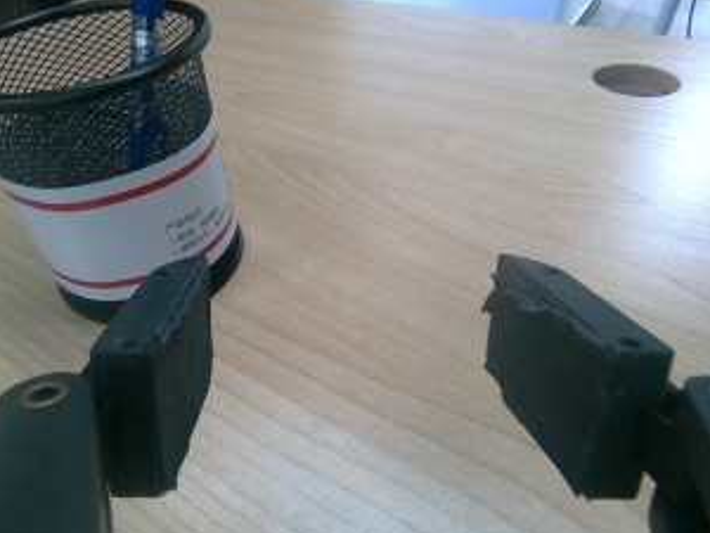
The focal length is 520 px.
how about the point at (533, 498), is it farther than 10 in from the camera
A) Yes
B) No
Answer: B) No
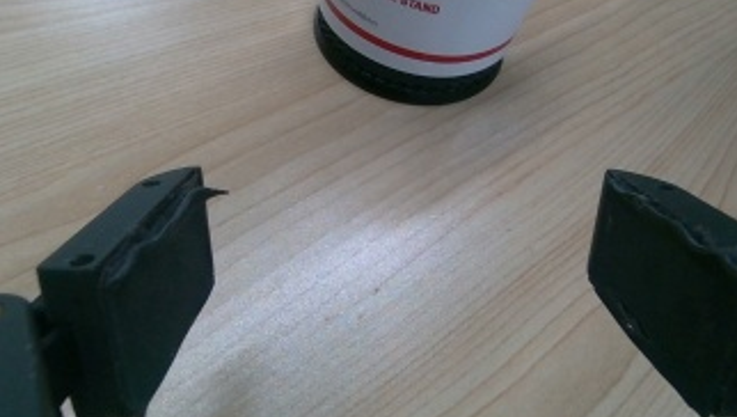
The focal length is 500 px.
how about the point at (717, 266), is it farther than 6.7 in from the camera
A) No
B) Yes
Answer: A) No
